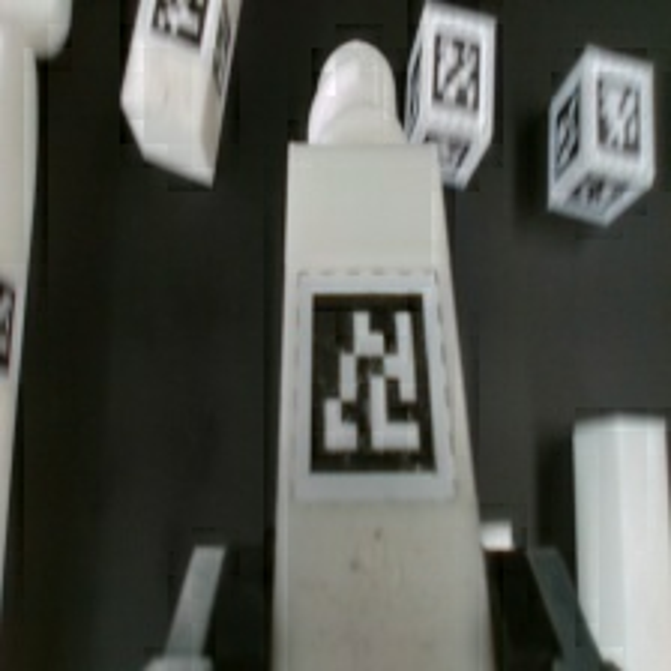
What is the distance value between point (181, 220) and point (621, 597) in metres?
0.197

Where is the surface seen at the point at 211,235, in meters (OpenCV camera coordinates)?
(-0.057, -0.023, 0.207)

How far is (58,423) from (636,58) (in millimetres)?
287

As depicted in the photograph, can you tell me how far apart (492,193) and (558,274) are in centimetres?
3.7

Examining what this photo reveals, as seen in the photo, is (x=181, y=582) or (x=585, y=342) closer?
(x=181, y=582)

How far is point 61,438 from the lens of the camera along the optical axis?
0.627 ft

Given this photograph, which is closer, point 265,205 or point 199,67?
point 199,67

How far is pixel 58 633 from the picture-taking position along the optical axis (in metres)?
0.183

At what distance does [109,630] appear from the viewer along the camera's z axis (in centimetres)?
18.5

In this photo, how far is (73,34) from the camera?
21.2cm

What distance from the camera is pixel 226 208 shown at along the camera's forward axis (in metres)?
0.209

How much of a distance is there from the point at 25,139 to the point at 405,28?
168 mm

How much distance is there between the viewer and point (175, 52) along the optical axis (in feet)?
0.606

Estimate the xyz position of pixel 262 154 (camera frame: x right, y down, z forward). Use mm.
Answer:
(-35, -45, 214)

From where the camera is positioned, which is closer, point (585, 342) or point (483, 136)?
point (483, 136)

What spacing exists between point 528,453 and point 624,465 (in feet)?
0.124

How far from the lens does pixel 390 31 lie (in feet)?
0.749

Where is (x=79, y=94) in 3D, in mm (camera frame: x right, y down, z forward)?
(-115, -58, 209)

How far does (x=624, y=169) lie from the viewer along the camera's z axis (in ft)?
0.654

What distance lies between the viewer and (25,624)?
0.597ft

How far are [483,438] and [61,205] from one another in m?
0.191
